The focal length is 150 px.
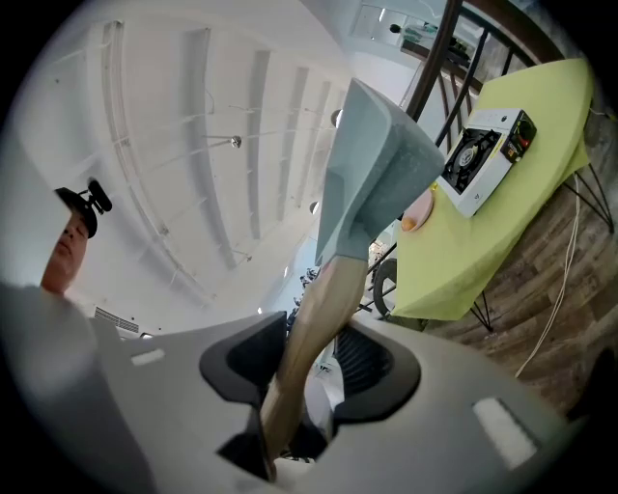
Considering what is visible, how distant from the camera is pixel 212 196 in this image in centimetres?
261.4

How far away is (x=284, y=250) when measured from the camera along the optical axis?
555.0 cm

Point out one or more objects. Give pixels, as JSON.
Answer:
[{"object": "pan", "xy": [372, 174]}, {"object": "handle", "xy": [318, 310]}]

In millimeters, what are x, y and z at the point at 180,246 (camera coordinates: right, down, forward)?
(-2639, 103, 2337)

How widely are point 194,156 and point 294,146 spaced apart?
10.861 ft

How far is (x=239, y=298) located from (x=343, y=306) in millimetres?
4888

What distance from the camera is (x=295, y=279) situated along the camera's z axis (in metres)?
5.782

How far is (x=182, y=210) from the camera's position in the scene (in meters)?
2.152

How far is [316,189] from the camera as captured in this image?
23.465ft

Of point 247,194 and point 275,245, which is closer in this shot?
point 247,194

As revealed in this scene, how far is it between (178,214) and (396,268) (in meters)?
3.312

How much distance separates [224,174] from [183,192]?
1069 mm

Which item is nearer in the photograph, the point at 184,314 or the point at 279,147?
the point at 184,314

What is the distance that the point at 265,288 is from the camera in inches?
177.95

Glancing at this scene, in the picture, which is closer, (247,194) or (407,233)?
(407,233)

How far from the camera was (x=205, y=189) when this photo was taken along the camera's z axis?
2.476 m

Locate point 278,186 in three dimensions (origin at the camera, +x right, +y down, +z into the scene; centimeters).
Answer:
(-124.9, -204.5, 519.4)

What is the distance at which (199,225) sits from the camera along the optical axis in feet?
8.826
